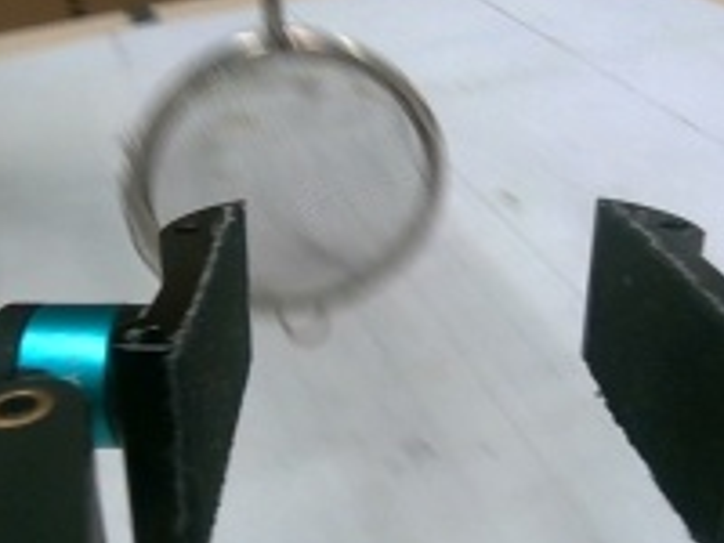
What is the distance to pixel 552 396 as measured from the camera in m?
0.258

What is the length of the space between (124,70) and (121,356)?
1.535 ft

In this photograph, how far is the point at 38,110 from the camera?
460 mm

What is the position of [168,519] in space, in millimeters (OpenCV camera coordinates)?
(-18, 24, 75)

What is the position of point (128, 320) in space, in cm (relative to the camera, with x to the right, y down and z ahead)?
(-2.4, 0.5, 7.9)

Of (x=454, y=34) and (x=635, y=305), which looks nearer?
(x=635, y=305)

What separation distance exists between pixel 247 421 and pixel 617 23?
39.1 cm

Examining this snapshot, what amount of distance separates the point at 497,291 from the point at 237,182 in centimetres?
10.9

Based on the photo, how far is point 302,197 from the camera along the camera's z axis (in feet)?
0.851

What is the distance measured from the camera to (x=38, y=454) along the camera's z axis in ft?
0.201

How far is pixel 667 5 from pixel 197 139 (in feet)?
1.346

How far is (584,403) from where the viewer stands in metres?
0.254

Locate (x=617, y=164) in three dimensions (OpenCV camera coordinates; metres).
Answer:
(0.120, -0.051, 0.371)

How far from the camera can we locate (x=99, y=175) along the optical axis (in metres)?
0.391

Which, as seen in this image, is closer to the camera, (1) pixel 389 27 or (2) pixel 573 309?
(2) pixel 573 309

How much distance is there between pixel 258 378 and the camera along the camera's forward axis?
271 millimetres

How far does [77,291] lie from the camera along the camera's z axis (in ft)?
1.037

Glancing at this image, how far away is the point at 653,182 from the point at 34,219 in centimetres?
28.4

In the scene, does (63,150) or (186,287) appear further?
(63,150)

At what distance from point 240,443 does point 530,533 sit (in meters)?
0.091

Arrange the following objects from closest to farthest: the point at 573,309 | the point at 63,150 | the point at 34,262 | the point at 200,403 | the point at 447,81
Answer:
the point at 200,403
the point at 573,309
the point at 34,262
the point at 63,150
the point at 447,81

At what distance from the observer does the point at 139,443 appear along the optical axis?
7.3 centimetres

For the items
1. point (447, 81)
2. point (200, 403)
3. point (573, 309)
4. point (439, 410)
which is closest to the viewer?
point (200, 403)
